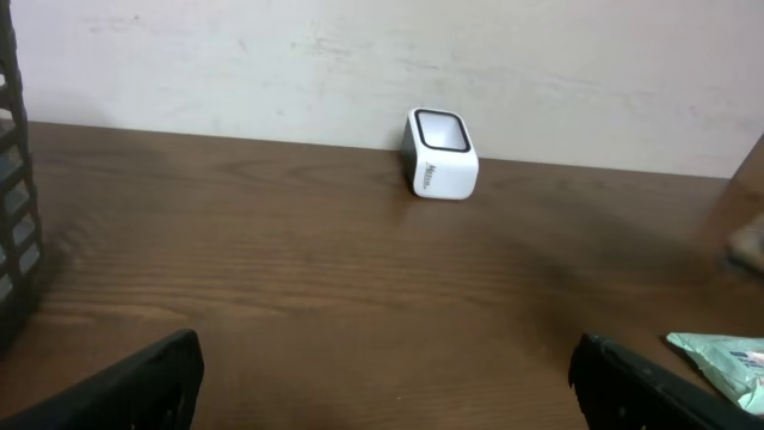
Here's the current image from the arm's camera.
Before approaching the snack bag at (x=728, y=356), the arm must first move 304 mm to the right and 189 mm down.
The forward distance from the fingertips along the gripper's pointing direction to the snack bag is 180 mm.
